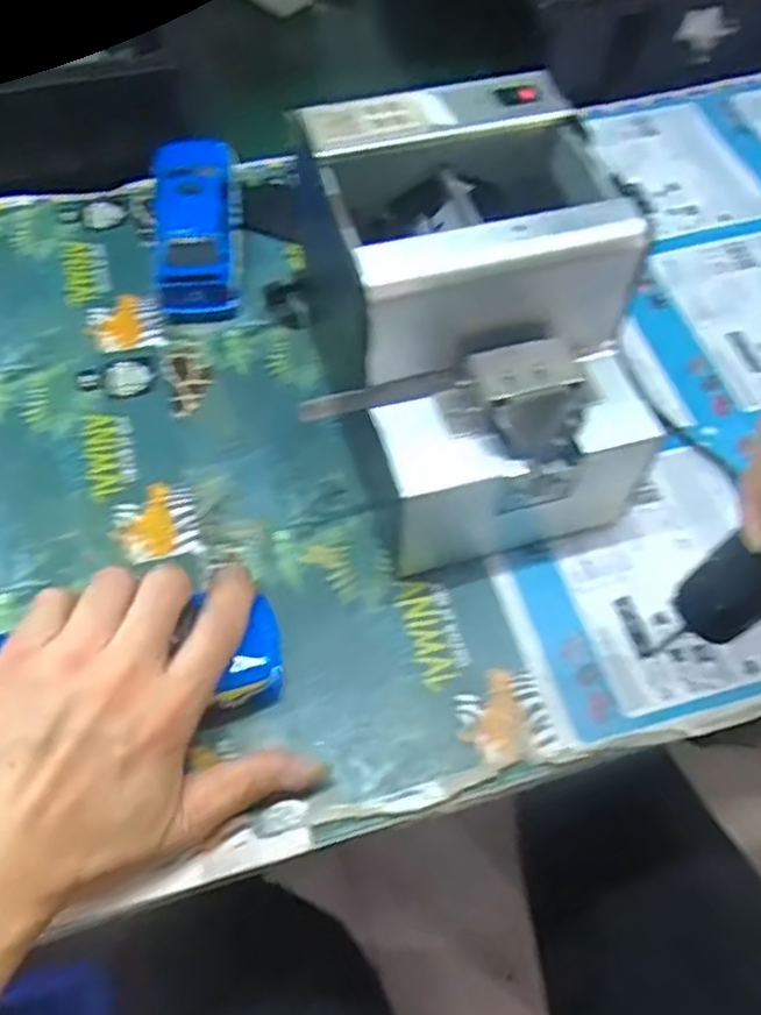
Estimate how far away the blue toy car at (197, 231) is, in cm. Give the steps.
Endpoints: (196, 139), (202, 323)
Actual span: about 11.2 cm
Span in the image = sqrt((202 - 196)^2 + (323 - 139)^2) = 184 px
Focal length: about 800 px
Depth = focal length * actual span / span in the image = 800 * 11.2 / 184 = 48.7 cm
